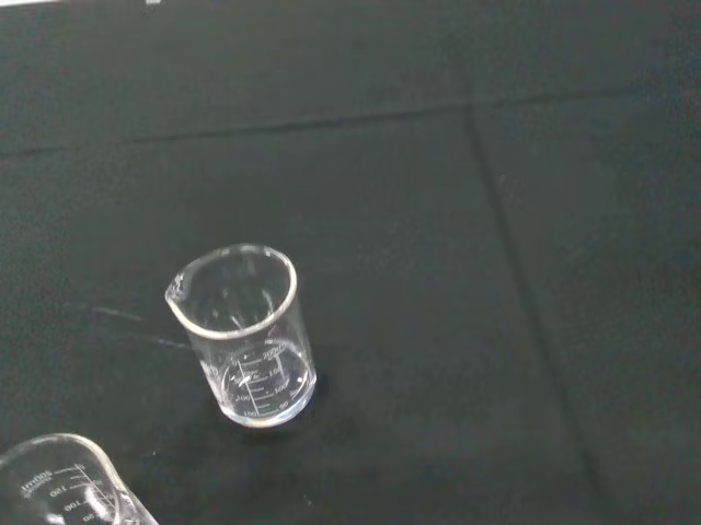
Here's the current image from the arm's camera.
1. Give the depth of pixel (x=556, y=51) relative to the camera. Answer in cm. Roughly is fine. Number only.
68
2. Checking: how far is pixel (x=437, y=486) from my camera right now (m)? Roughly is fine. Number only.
0.37
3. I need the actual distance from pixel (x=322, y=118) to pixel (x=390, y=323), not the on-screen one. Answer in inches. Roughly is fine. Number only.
10
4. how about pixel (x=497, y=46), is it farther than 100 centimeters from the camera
No.
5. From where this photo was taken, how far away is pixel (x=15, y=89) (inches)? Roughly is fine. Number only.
28
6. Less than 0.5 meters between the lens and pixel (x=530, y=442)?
Yes.
